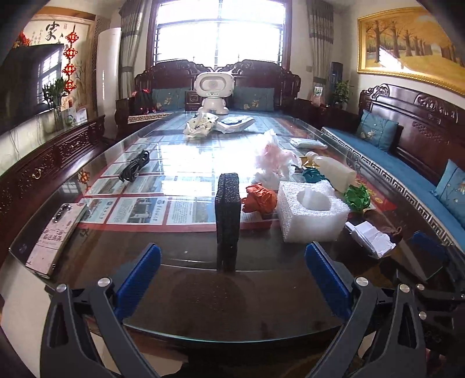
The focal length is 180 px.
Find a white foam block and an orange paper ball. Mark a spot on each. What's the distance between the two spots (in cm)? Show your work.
White foam block: at (312, 214), depth ≈ 20.2 cm
Orange paper ball: at (259, 199), depth ≈ 25.1 cm
Gap in the image plane ≈ 6.2 cm
Depth gap = 25.1 − 20.2 = 4.9 cm
Distance = √(gap in the image plane² + depth gap²) = √(6.2² + 4.9²) = 7.9 cm
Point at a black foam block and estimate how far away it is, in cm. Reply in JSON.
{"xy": [228, 221], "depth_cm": 19.4}
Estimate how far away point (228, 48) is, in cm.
188.6
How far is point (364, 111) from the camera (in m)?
1.389
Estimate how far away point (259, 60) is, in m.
1.826
